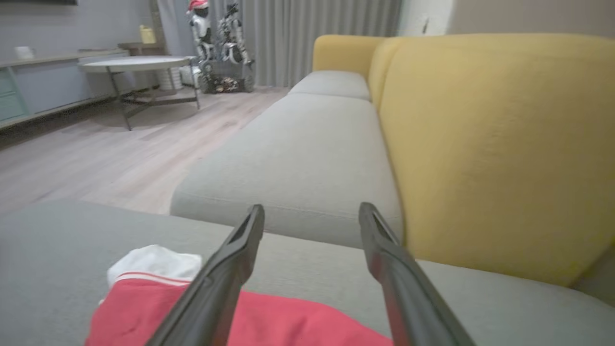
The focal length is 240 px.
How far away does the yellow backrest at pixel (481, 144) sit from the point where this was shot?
0.34 m
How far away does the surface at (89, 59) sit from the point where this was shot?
1.84 m
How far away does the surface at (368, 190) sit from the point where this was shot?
0.56 m
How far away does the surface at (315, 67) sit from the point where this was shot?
2.54 m
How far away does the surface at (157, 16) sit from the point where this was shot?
2.61 m
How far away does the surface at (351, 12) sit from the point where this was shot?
2.87 m
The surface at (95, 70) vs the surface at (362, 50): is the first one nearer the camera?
yes
